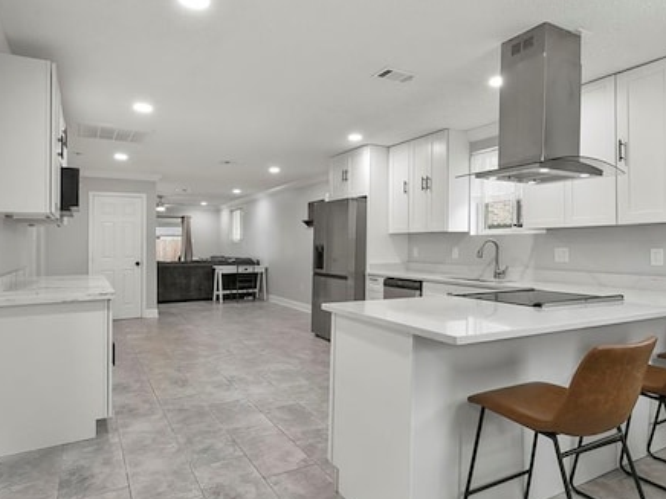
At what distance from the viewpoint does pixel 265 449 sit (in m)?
2.79

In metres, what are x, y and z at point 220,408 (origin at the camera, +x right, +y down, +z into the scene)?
(-0.84, 1.18, 3.46)

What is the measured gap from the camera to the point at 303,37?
266 centimetres

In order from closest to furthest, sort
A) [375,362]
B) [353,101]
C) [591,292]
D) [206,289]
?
[375,362], [591,292], [353,101], [206,289]

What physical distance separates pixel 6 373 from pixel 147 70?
2114 mm

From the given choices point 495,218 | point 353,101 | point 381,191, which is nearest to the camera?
point 353,101

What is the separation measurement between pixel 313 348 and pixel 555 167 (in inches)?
146

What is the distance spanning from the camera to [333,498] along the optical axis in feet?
7.39

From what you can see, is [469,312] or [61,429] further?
[61,429]

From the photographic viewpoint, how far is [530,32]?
8.17ft

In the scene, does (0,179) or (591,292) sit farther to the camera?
(591,292)

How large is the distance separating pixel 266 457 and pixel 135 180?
244 inches

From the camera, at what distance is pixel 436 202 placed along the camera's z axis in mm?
4907

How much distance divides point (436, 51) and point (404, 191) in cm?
261

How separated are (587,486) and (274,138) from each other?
13.8 ft

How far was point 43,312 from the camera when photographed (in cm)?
271

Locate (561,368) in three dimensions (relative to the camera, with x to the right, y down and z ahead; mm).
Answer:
(1134, 589, 2292)

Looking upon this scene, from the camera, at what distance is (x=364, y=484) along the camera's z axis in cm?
209

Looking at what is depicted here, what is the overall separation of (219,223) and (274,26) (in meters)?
12.6

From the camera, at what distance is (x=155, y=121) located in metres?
4.50

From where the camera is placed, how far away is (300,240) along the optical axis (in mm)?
8796

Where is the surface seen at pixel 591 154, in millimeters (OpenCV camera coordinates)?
(1858, -682, 3262)
